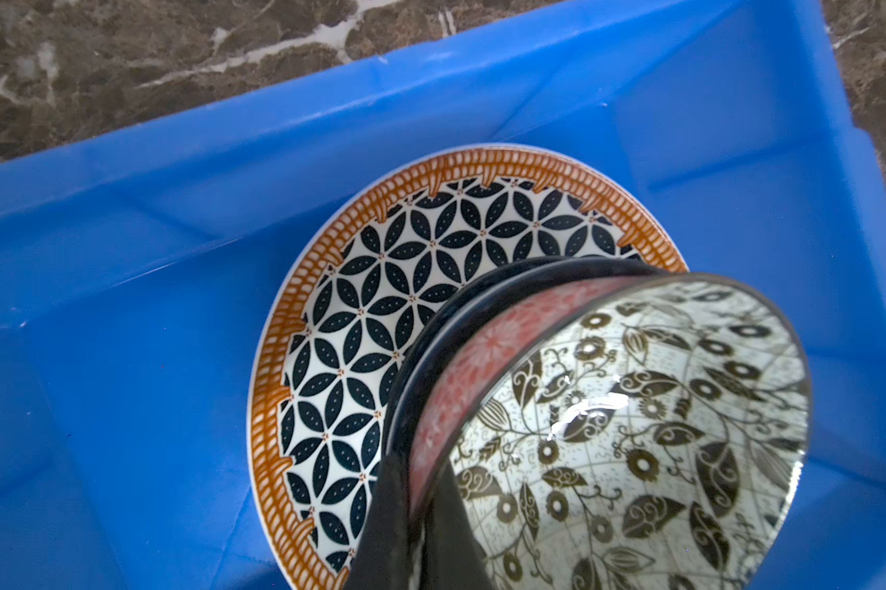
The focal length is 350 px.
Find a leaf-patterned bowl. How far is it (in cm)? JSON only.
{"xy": [479, 208], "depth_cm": 16.3}
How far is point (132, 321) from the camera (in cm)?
16.6
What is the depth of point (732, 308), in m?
0.093
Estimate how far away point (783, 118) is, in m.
0.151
